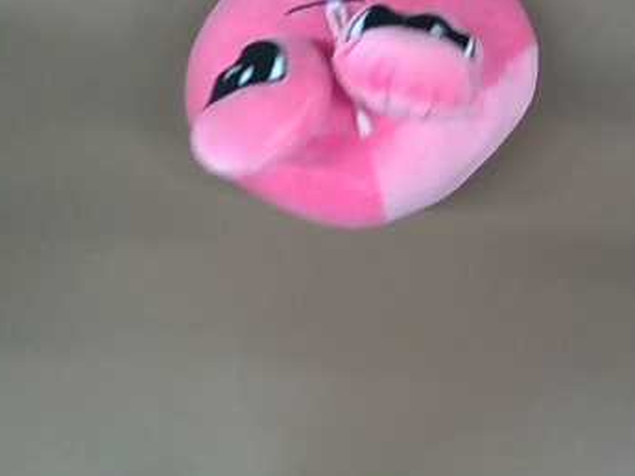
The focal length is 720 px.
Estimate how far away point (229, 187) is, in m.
0.493
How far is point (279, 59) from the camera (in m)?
0.270
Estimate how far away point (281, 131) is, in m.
0.261
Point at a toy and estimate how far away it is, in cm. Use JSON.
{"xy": [364, 69], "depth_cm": 26.3}
